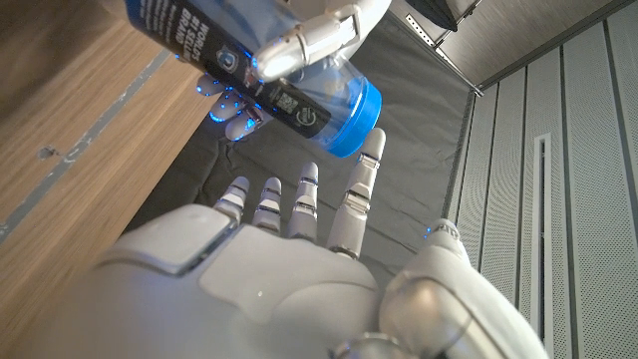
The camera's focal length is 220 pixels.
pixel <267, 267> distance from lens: 2.6 inches
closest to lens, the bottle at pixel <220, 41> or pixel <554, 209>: The bottle at pixel <220, 41>
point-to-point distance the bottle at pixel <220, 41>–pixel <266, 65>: 1.5 inches
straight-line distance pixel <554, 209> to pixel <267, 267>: 63.3 inches
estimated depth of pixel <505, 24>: 59.0 inches
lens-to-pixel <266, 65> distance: 4.9 inches
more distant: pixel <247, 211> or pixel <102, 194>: Pixel <247, 211>
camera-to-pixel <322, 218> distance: 25.0 inches
